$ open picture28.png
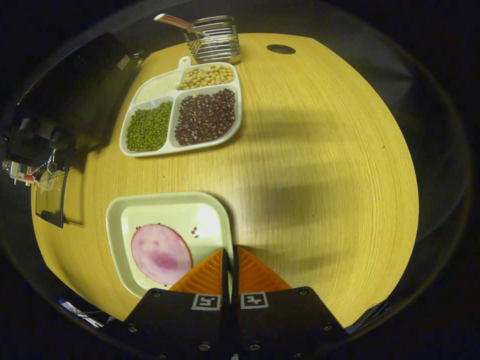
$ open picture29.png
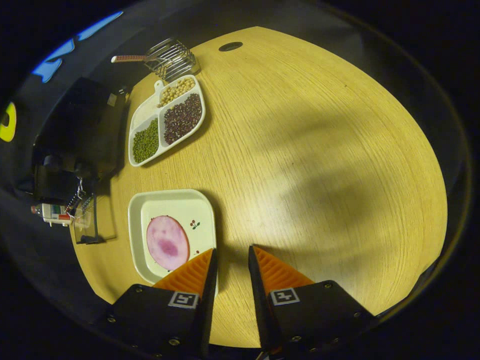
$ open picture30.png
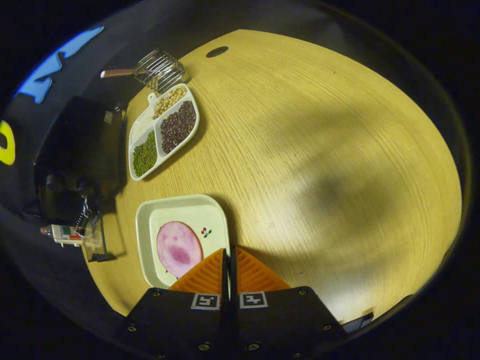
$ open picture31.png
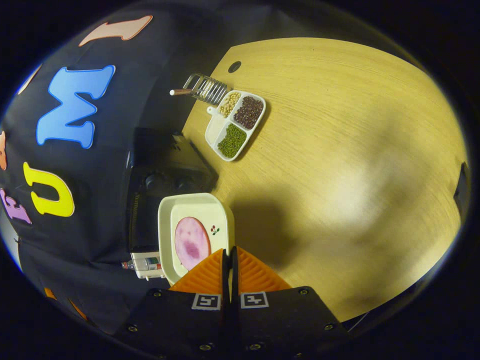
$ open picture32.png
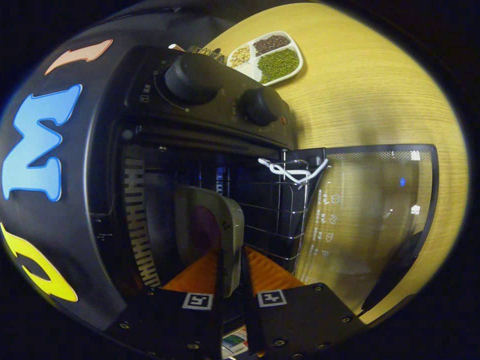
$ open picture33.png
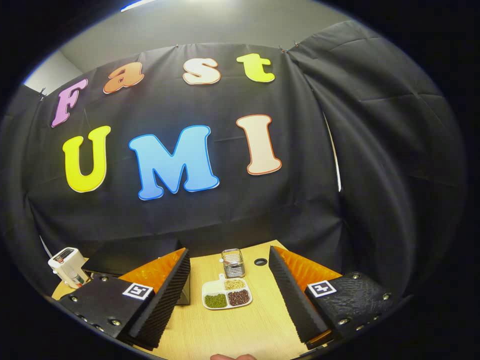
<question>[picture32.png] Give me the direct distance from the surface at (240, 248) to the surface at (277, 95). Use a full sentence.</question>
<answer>The vector from the surface at (240, 248) to the surface at (277, 95) has a length of 15.8 cm.</answer>
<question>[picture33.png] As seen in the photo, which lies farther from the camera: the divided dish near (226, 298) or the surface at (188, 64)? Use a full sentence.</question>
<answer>Of the pair the divided dish near (226, 298) and the surface at (188, 64), the one farther out is the surface at (188, 64).</answer>
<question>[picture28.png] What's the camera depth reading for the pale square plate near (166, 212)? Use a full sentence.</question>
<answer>The pale square plate near (166, 212) lies at roughly 14.4 cm from the camera.</answer>
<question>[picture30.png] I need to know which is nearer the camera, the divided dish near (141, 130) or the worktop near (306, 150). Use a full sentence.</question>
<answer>In the comparison between the divided dish near (141, 130) and the worktop near (306, 150), the closer to the camera is the worktop.</answer>
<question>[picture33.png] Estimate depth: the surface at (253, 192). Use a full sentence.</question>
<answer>The camera is separated from the surface at (253, 192) by 71.3 cm.</answer>
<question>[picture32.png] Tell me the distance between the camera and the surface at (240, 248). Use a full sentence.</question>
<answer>Looking through the camera, the surface at (240, 248) is about 13.1 cm away.</answer>
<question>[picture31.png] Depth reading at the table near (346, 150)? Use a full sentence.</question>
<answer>In camera coordinates, the table near (346, 150) has a depth of 16.4 cm.</answer>
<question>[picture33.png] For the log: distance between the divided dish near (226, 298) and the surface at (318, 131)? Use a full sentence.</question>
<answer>As the crow flies, the divided dish near (226, 298) to the surface at (318, 131) is 95.1 cm.</answer>
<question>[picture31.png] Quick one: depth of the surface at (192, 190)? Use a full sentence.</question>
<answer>From where the picture was taken, the surface at (192, 190) is about 33.0 cm away.</answer>
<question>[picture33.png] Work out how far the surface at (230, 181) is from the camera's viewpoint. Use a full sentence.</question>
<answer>The camera sees the surface at (230, 181) at a depth of 68.0 cm.</answer>
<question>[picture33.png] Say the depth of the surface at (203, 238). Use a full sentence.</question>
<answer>The range from the camera to the surface at (203, 238) is 65.9 cm.</answer>
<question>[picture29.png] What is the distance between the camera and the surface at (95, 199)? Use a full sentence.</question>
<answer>The surface at (95, 199) appears at a camera distance of 21.6 cm.</answer>
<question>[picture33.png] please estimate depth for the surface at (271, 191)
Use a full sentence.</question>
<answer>In camera coordinates, the surface at (271, 191) has a depth of 73.8 cm.</answer>
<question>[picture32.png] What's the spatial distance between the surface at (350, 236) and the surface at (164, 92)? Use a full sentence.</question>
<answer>distance from the surface at (350, 236) to the surface at (164, 92) is roughly 21.5 cm</answer>
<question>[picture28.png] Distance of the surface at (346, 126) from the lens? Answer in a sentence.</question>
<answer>The camera's distance to the surface at (346, 126) comes out to 14.9 cm.</answer>
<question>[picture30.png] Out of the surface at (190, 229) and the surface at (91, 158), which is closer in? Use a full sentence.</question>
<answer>Of the surface at (190, 229) and the surface at (91, 158), the lower depth value goes to the surface at (190, 229).</answer>
